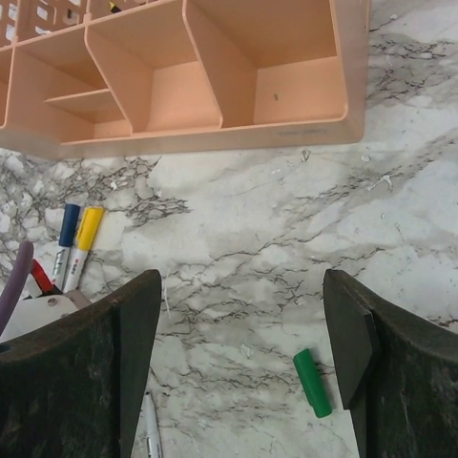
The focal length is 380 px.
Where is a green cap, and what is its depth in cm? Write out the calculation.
Position in the image: (312, 382)
Edges: (300, 352), (324, 416)
Size in the image = sqrt((324 - 300)**2 + (416 - 352)**2) = 68 px
Physical size ~ 4.1 cm
Distance from the camera = focal length * physical size / size in the image = 380 * 4.1 / 68 = 22.9 cm
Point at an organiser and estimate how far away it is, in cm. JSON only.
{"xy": [353, 76], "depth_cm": 21.3}
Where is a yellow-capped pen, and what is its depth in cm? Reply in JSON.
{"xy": [86, 239], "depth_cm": 34.1}
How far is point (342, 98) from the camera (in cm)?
24.9
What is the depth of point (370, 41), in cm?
24.6
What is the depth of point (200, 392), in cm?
28.2
